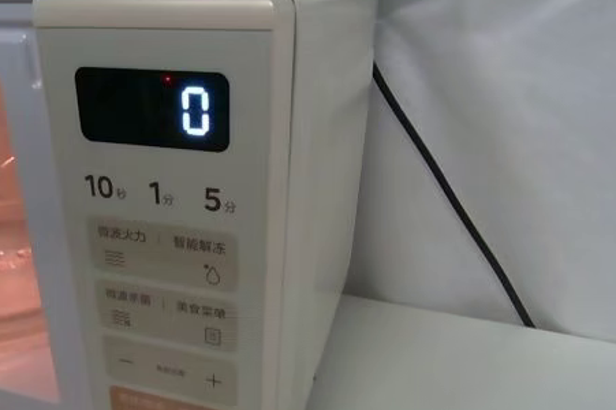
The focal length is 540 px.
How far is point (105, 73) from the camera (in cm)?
17.1
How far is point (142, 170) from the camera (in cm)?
18.3
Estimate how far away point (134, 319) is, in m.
0.214
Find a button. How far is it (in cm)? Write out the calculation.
Pixel: (202, 379)
Opposite edges: (105, 358), (237, 385)
Apparent span = √((237 − 105)² + (385 − 358)²) = 135 px
Physical span ≈ 5.8 cm
Depth = focal length × physical span / apparent span = 540 × 5.8 / 135 = 23.2 cm
